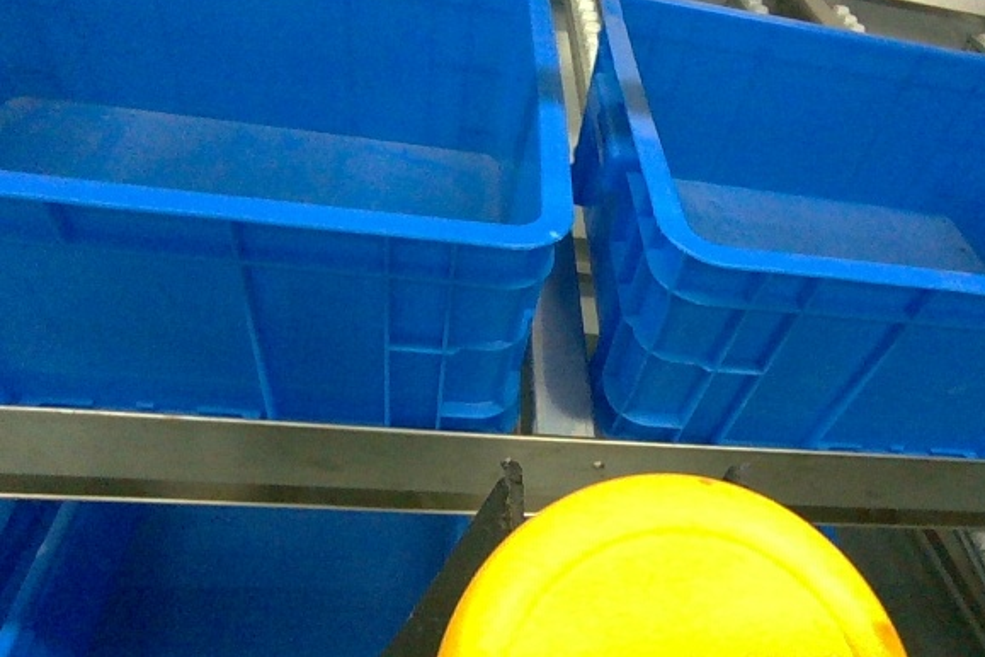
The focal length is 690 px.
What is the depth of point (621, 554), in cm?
6.7
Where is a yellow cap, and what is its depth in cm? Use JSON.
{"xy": [674, 608], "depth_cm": 6.4}
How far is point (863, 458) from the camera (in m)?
0.43
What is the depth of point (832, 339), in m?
0.36
